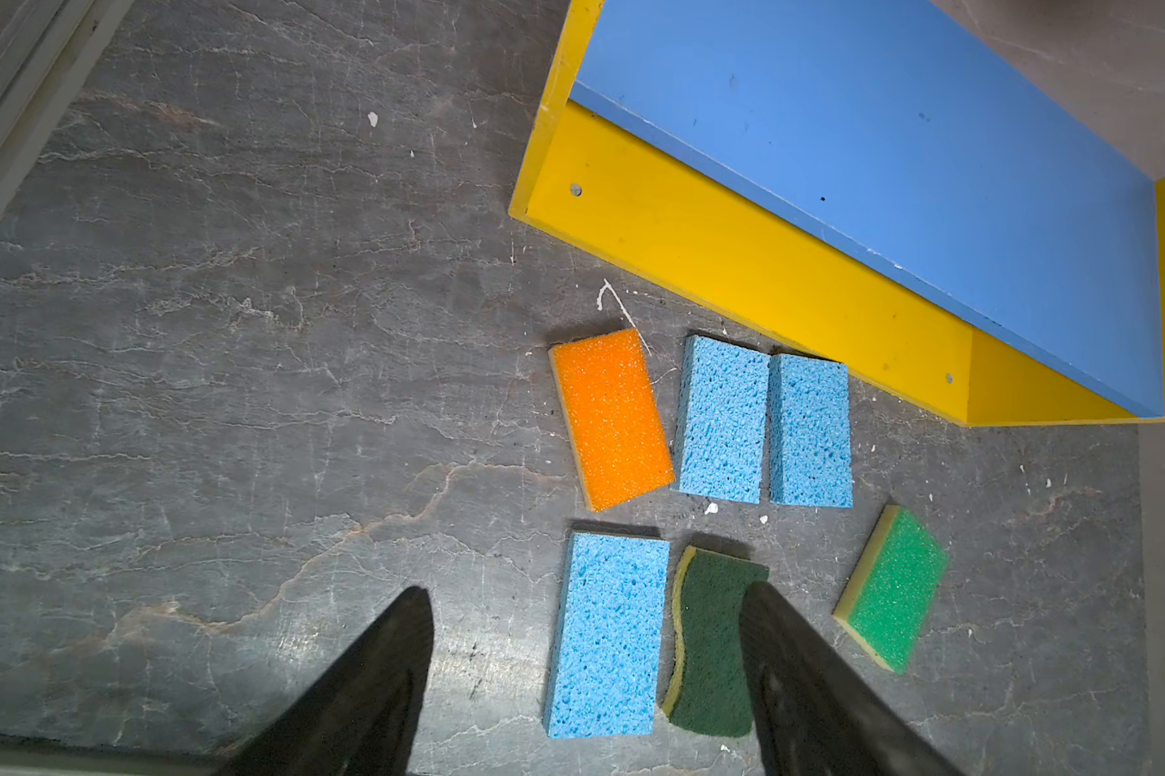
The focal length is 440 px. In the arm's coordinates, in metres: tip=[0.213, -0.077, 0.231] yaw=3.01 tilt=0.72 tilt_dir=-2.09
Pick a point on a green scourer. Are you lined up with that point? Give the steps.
Green scourer: at (708, 698)
Going straight down, the gripper lands at: (481, 509)
Offset right in the image ~ 0.159 m
Offset up in the image ~ -0.123 m
Image right, in the arm's axes = (cos(yaw), sin(yaw)) = (cos(3.01), sin(3.01)) = (-0.991, 0.131)
Image up, in the arm's axes = (-sin(yaw), cos(yaw)) = (-0.131, -0.991)
Move = offset right * image right + offset up * image up = 0.159 * (-0.991, 0.131) + (-0.123) * (-0.131, -0.991) = (-0.141, 0.143) m
New position = tip + move = (0.213, -0.077) + (-0.141, 0.143) = (0.072, 0.066) m
Distance to move = sqrt((-0.141)**2 + 0.143**2) = 0.201 m
Lined up (within 0.02 m)? 0.201 >= 0.02, so no
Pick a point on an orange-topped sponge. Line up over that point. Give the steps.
Orange-topped sponge: at (600, 365)
Going straight down, the gripper lands at: (481, 509)
Offset right in the image ~ 0.078 m
Offset up in the image ~ 0.095 m
Image right, in the arm's axes = (cos(yaw), sin(yaw)) = (cos(3.01), sin(3.01)) = (-0.991, 0.131)
Image up, in the arm's axes = (-sin(yaw), cos(yaw)) = (-0.131, -0.991)
Move = offset right * image right + offset up * image up = 0.078 * (-0.991, 0.131) + 0.095 * (-0.131, -0.991) = (-0.090, -0.084) m
New position = tip + move = (0.213, -0.077) + (-0.090, -0.084) = (0.123, -0.161) m
Distance to move = sqrt((-0.090)**2 + (-0.084)**2) = 0.123 m
Lined up to begin with (within 0.02 m)? 0.123 >= 0.02, so no
